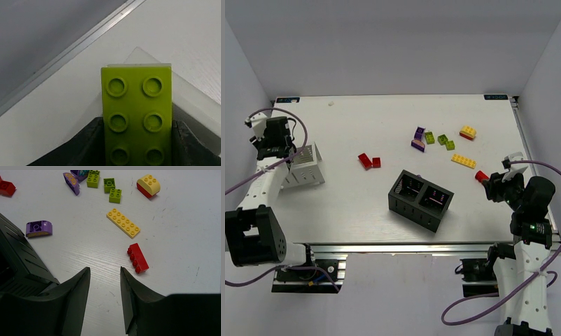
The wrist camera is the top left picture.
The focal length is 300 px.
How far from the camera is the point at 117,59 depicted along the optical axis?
13.17 inches

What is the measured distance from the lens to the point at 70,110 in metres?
0.33

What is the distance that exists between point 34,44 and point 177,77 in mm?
207

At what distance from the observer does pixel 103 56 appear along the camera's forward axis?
1.110 feet

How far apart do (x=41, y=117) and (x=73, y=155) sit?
0.25 metres

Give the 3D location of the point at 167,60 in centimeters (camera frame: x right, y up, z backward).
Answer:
(6.3, 2.5, -32.2)

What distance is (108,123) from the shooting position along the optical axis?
135mm

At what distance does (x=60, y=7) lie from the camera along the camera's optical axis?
323 millimetres

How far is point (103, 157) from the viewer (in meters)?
0.13

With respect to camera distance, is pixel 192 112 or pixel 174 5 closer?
pixel 192 112

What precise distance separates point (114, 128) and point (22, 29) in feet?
0.71

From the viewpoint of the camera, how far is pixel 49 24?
33.3 cm

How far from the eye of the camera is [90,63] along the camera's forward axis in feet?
1.12

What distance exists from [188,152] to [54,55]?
0.29m

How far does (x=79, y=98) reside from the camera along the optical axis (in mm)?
334

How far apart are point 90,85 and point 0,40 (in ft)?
0.33

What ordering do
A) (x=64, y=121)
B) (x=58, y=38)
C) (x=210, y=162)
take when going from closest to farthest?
(x=210, y=162), (x=64, y=121), (x=58, y=38)

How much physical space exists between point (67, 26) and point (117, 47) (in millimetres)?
65

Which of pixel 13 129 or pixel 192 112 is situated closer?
pixel 192 112

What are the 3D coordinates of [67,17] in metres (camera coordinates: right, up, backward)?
(-0.047, 0.074, -0.342)

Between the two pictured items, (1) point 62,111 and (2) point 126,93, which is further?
(1) point 62,111

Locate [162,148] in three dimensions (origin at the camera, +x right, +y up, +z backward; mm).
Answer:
(24, -31, -134)

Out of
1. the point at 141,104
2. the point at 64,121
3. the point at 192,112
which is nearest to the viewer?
the point at 141,104
